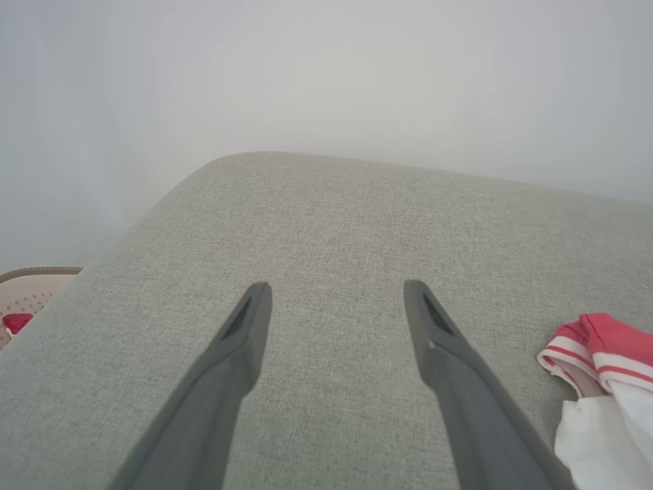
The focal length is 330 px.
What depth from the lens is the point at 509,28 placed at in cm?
38.0

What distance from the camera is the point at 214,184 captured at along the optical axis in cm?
36.7

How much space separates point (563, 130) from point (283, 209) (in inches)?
16.40

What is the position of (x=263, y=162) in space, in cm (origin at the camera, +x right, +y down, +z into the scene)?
(-7.7, -10.1, 40.1)

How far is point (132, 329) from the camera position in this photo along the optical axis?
22.2cm

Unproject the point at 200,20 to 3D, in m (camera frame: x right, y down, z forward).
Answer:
(-0.172, -0.305, 0.437)

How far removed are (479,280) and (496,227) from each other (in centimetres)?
7.1

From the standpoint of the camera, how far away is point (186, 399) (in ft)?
0.217

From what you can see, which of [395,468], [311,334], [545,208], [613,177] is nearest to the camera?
[395,468]

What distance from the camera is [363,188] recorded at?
342 millimetres

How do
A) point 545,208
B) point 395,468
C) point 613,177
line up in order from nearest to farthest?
point 395,468, point 545,208, point 613,177

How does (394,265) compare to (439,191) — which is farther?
(439,191)

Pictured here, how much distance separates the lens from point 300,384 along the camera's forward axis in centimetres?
19.0

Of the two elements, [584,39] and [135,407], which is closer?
[135,407]

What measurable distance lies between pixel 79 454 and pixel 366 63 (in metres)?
0.478

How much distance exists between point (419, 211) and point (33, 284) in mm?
631

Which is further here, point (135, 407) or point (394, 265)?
point (394, 265)

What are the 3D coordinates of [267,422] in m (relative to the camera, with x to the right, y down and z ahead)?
(-0.031, 0.093, 0.176)

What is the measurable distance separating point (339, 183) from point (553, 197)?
0.214m

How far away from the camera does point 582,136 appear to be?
44.0 centimetres

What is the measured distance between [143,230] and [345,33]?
344mm

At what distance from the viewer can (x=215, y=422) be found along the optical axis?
0.066 m

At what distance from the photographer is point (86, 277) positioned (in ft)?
0.845
